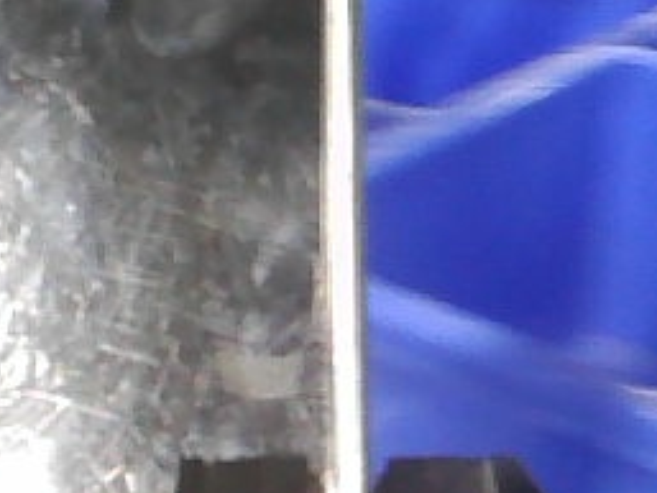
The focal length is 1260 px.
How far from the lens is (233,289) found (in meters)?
0.168

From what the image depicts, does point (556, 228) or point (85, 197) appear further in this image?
point (556, 228)

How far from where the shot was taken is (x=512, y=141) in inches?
25.24

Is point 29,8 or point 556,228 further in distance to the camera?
point 556,228

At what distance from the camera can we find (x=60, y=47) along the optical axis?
7.26 inches

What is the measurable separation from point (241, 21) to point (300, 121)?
19mm

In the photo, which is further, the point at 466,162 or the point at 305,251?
the point at 466,162

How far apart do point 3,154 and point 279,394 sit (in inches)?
2.21

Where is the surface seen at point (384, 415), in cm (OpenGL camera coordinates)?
(1.9, -5.8, -43.7)

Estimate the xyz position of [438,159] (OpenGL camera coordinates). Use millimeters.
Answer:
(53, 42, -604)

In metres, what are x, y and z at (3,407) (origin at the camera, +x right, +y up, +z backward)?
(-0.044, -0.022, -0.175)

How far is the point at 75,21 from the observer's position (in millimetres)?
185

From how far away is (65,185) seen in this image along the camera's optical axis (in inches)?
7.08

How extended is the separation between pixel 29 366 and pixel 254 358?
0.033 metres

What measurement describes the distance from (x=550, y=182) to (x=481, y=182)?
62mm

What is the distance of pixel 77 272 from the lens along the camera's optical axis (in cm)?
17.6

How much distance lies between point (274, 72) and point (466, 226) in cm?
46.7

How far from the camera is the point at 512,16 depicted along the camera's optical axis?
0.937 m

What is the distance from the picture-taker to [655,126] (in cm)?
69.2

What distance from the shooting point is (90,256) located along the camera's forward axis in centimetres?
17.6

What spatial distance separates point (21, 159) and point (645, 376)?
605 mm
